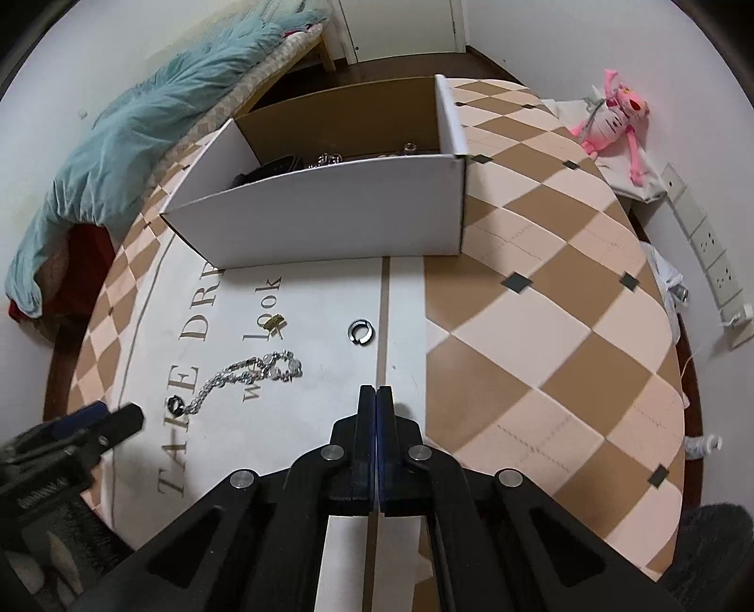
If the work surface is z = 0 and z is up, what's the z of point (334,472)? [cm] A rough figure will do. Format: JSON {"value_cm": 6}
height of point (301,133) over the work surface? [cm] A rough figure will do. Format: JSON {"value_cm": 3}
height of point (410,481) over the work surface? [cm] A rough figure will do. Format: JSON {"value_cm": 6}
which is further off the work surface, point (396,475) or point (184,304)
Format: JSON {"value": "point (396,475)"}
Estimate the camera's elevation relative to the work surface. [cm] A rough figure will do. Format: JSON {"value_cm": 14}
